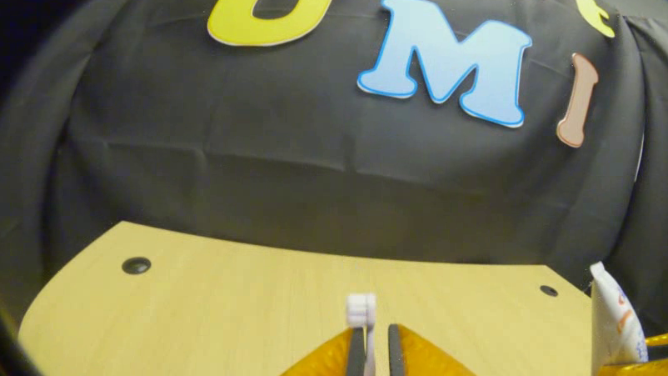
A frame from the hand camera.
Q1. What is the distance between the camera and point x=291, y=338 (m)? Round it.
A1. About 0.28 meters.

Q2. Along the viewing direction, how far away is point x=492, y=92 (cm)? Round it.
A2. About 50 centimeters.

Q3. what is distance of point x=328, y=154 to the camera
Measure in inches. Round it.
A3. About 21 inches.

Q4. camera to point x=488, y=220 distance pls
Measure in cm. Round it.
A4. About 59 centimeters.

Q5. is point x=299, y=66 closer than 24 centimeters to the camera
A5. Nope.

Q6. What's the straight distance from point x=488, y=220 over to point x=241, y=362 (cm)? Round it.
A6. About 63 centimeters.

